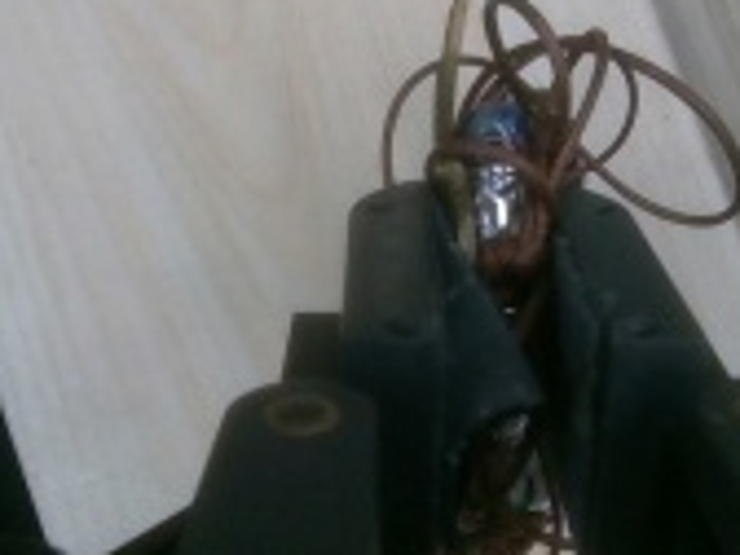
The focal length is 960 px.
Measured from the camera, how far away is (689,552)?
73 millimetres

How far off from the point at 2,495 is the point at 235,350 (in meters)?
0.107

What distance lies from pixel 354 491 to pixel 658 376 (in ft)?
0.086

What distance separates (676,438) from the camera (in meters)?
0.075

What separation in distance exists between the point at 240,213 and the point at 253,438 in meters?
0.113

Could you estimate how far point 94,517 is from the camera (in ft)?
0.599

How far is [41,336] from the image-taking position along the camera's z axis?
0.182 meters

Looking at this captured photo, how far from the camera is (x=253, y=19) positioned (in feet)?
0.579

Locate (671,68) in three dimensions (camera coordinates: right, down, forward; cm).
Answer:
(5.5, -3.8, 17.0)

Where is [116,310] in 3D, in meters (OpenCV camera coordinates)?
(-0.047, 0.006, 0.181)

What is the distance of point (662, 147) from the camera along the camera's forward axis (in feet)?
0.559

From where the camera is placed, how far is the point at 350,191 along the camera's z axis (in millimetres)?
176

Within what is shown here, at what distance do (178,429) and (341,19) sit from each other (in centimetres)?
8.2

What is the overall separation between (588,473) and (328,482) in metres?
0.025

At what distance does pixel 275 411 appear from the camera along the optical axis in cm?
7.2

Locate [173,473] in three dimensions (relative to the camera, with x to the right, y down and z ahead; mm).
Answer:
(-36, 36, 181)

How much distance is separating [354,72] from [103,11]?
5.0 centimetres

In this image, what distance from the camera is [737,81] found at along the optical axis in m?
0.169
